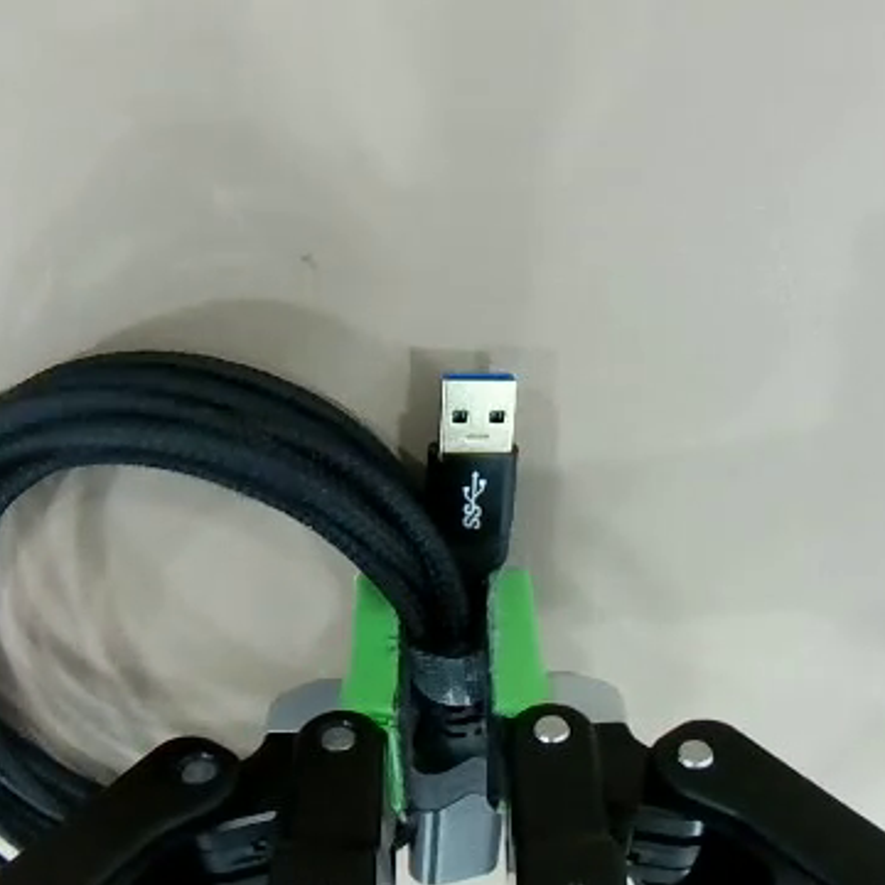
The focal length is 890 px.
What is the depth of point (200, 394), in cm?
13.5
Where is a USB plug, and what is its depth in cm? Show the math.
Position in the image: (475, 438)
Opposite edges: (467, 578), (473, 374)
Size in pixels = √((473 - 467)² + (578 - 374)²) = 204 px
Actual size ≈ 3.4 cm
Depth = focal length · actual size / size in pixels = 890 · 3.4 / 204 = 14.8 cm
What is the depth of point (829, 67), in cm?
13.4
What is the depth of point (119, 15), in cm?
12.9
